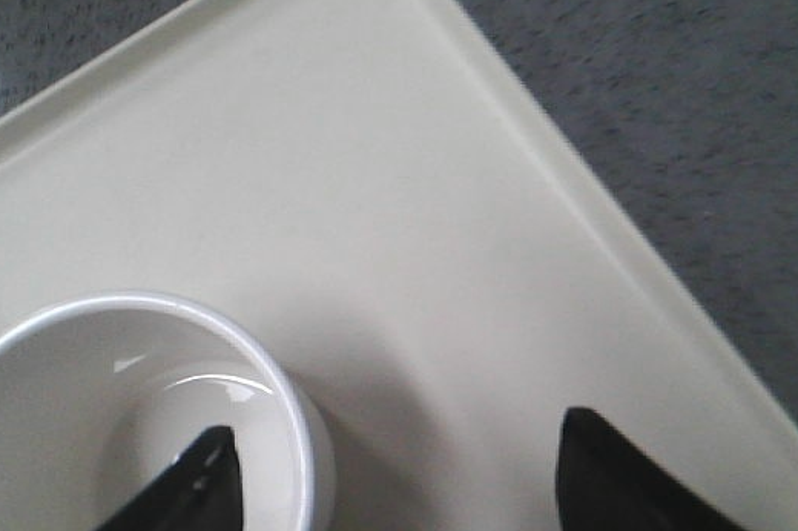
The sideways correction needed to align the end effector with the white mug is 0.092m left.
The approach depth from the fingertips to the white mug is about 0.084m.
